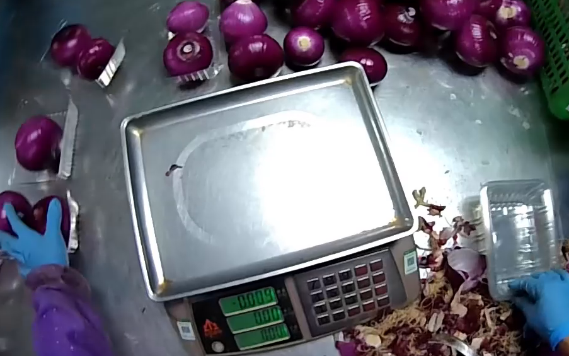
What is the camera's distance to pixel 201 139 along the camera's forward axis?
0.493 meters

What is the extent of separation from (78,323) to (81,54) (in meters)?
0.443

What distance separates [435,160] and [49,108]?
718mm

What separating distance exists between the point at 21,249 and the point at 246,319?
1.138 feet

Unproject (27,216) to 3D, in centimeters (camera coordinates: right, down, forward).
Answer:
(-39.2, 6.2, 49.1)

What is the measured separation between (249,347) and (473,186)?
1.405 feet

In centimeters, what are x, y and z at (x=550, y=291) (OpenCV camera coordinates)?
(33.6, 15.4, 40.0)

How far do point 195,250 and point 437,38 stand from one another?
1.859 feet

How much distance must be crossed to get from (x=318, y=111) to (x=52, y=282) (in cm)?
41.0

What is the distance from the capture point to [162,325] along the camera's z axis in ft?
1.777

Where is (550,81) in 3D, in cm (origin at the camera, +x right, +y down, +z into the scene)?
(50.0, -18.1, 59.5)

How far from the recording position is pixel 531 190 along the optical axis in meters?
0.560

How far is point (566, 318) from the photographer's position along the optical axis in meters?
0.369

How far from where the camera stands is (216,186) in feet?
1.565

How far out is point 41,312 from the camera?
0.393 m

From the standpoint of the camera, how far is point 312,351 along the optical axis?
0.522 m

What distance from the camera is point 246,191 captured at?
0.474 metres

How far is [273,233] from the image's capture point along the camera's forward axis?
455 mm
